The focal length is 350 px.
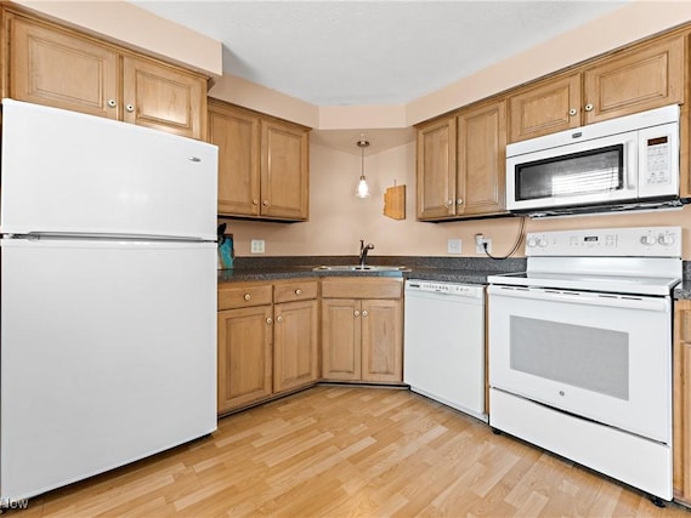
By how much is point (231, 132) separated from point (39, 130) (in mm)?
1148

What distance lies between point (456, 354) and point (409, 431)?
0.54 m

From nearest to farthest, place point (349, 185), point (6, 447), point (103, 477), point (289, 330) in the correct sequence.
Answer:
point (6, 447) < point (103, 477) < point (289, 330) < point (349, 185)

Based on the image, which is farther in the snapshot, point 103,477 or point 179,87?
point 179,87

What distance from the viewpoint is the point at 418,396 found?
8.09 feet

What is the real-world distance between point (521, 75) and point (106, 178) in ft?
7.57

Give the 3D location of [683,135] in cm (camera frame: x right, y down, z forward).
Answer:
(154, -57, 157)

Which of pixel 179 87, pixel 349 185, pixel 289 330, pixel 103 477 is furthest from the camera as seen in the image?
pixel 349 185

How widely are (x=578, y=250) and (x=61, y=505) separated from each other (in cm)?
281

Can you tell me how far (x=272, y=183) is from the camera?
2619 mm

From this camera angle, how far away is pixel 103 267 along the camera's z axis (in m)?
1.51

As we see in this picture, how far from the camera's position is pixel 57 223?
1.42m

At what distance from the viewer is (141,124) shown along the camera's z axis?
1.79 metres

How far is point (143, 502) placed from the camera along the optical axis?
1.44m

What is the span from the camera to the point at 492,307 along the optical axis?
198cm

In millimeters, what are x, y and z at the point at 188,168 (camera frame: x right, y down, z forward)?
(-795, -462, 1776)

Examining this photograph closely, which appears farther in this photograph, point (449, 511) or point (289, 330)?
point (289, 330)

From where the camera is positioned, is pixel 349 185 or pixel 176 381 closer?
pixel 176 381

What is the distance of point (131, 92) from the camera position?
5.75ft

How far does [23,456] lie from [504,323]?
7.34ft

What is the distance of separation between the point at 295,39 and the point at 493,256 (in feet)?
6.37

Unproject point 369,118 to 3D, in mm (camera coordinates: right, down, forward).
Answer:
(200, -1149, 2836)

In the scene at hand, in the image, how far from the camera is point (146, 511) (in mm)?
1388
